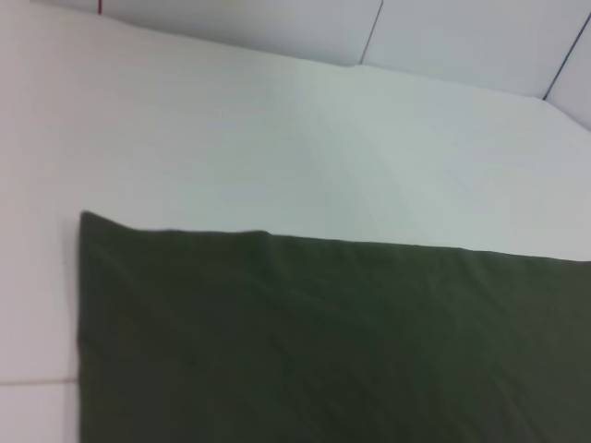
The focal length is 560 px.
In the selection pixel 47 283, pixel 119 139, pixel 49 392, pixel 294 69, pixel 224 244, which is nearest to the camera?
pixel 49 392

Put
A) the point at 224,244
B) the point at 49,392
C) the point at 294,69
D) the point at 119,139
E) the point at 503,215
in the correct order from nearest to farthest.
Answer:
the point at 49,392
the point at 224,244
the point at 119,139
the point at 503,215
the point at 294,69

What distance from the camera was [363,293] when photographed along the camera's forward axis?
39.7 cm

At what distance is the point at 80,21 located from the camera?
2.155 feet

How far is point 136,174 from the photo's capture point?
0.441 metres

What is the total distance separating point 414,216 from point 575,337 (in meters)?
0.160

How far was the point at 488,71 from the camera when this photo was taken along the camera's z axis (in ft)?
2.889

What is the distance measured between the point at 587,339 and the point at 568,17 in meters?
0.620

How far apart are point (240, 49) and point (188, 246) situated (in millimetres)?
424

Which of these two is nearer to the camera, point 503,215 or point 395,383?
point 395,383

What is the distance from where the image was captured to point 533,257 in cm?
50.3

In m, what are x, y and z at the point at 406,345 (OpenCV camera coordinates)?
(0.076, 0.079, 0.367)

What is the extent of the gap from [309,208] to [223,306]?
15.1 cm

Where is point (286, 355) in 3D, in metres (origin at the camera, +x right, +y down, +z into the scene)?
(-0.001, 0.077, 0.330)

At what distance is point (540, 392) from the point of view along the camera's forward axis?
366mm

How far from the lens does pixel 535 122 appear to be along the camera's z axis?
840 mm

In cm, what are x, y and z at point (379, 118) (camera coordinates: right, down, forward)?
(10.9, -12.7, 67.8)

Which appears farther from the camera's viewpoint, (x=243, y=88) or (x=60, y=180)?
(x=243, y=88)

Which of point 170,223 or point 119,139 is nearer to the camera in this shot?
point 170,223

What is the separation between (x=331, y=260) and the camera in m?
0.417

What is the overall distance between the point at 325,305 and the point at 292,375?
0.219 ft

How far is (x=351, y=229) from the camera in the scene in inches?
18.19

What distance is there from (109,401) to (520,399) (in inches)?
9.71
